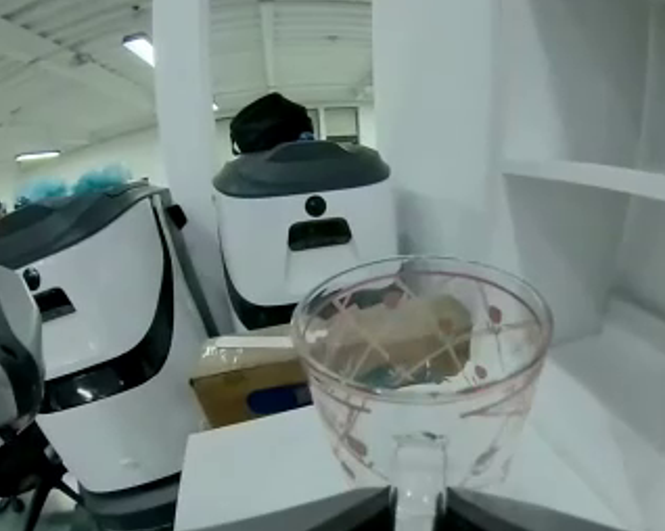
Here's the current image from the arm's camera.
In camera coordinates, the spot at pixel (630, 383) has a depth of 24.7 cm.
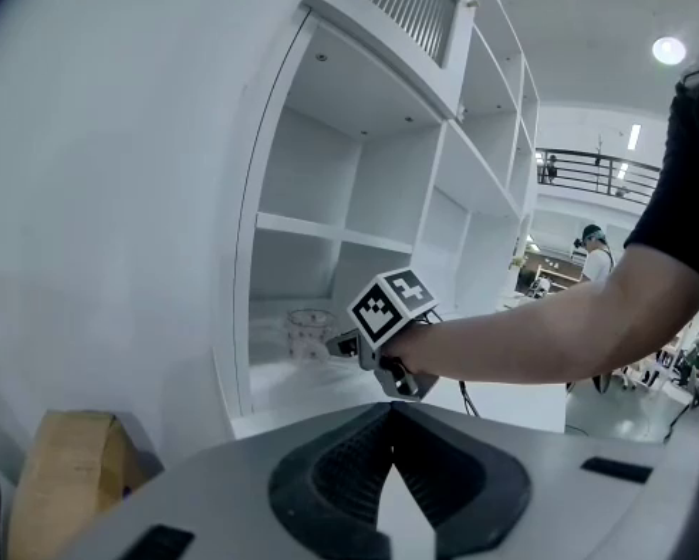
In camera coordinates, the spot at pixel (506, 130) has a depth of 52.3 cm.
